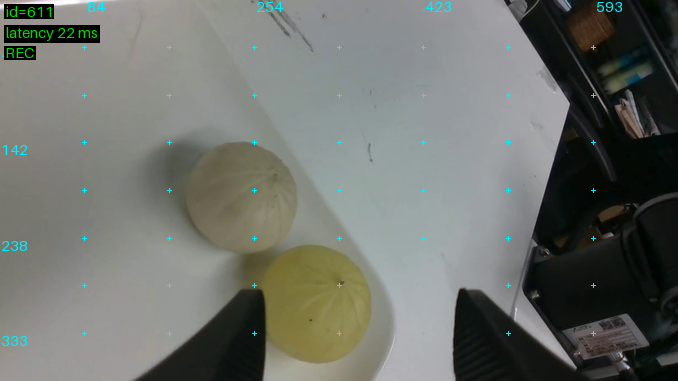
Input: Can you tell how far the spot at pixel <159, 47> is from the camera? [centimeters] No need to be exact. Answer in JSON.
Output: {"result_cm": 23}
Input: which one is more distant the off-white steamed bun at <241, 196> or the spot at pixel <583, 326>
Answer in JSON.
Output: {"result": "spot at pixel <583, 326>"}
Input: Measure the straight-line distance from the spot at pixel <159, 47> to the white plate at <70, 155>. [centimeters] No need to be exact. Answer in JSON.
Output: {"result_cm": 7}
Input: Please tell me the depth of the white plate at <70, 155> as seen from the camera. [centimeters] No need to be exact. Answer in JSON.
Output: {"result_cm": 19}
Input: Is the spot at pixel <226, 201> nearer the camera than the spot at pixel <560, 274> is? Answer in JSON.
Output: {"result": true}
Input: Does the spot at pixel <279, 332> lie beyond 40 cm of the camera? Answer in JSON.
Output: {"result": false}
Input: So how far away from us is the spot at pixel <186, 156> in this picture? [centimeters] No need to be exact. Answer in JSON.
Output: {"result_cm": 22}
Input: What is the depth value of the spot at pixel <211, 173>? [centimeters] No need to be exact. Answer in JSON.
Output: {"result_cm": 21}
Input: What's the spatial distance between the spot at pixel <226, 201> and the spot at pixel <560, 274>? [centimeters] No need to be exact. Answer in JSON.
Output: {"result_cm": 33}
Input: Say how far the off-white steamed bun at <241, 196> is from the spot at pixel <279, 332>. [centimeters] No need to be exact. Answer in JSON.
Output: {"result_cm": 6}
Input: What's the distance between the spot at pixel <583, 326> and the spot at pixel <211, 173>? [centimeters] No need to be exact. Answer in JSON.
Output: {"result_cm": 36}
